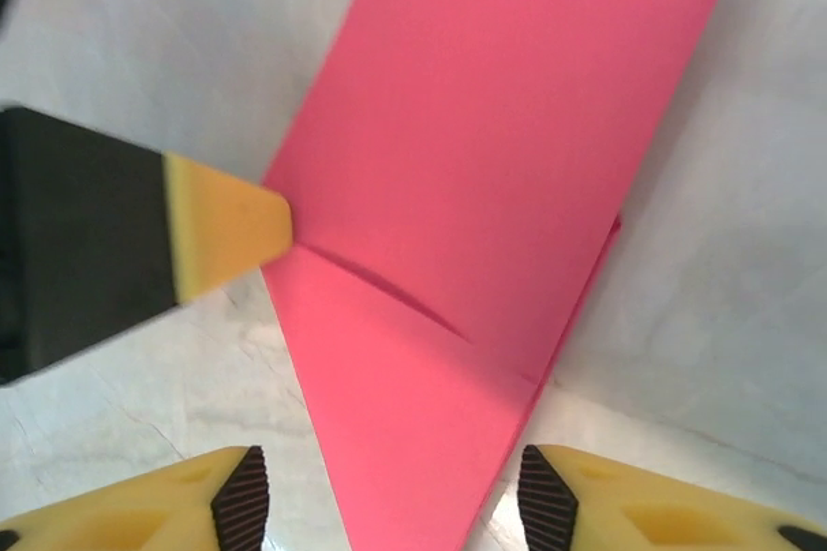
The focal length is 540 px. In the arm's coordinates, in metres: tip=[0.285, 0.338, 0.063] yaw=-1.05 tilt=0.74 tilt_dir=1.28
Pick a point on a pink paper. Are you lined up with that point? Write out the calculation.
Pink paper: at (419, 418)
Where the gripper would land if lowered straight down: (500, 415)
Offset right in the image ~ -0.023 m
Offset up in the image ~ -0.003 m
Image right, in the arm's axes = (cos(yaw), sin(yaw)) = (cos(-1.05), sin(-1.05)) = (0.498, -0.867)
Image up, in the arm's axes = (-sin(yaw), cos(yaw)) = (0.867, 0.498)
Move = offset right * image right + offset up * image up = -0.023 * (0.498, -0.867) + (-0.003) * (0.867, 0.498) = (-0.014, 0.018) m
Target = tip + move = (0.285, 0.338) + (-0.014, 0.018) = (0.271, 0.356) m
Length of the move = sqrt((-0.014)**2 + 0.018**2) = 0.023 m
Lined up (within 0.02 m)? 0.023 >= 0.02, so no
